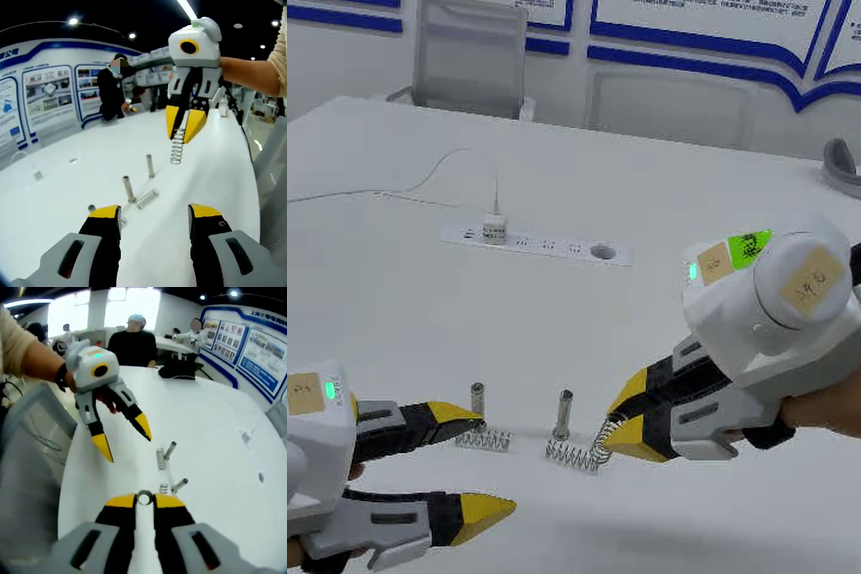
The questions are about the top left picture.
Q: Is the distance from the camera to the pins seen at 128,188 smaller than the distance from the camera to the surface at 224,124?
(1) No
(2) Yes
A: (2)
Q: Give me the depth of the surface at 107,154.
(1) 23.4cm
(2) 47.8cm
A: (2)
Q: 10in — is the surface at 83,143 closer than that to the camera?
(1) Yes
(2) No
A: (2)
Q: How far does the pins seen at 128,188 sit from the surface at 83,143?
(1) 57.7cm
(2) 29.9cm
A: (1)
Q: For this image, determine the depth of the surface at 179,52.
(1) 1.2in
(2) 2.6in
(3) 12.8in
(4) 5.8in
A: (4)
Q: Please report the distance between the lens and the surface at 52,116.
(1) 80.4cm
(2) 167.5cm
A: (2)
